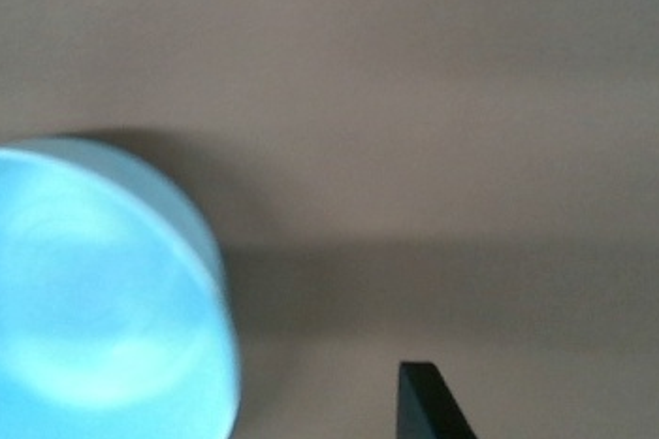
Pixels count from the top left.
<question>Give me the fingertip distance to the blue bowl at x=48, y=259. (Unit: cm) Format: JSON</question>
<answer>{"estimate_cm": 8.8}</answer>
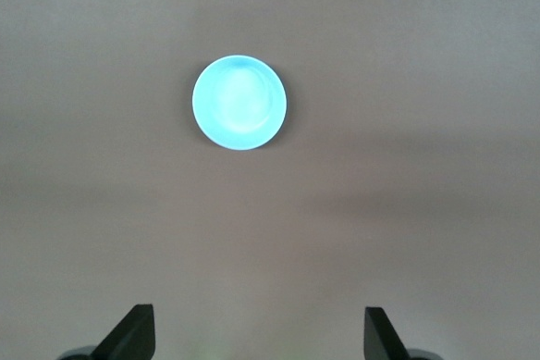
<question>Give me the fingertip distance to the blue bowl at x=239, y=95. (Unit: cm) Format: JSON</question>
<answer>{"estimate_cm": 38.2}</answer>
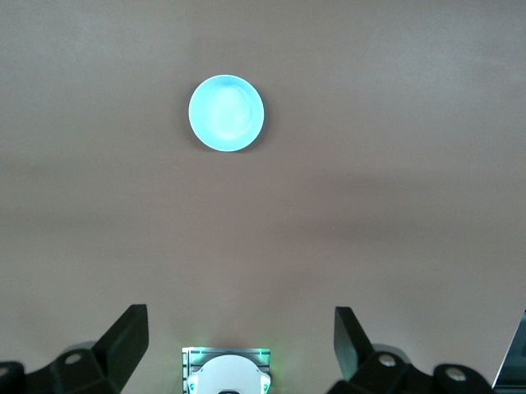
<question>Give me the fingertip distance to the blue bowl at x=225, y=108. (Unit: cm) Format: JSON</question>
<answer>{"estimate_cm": 44.0}</answer>
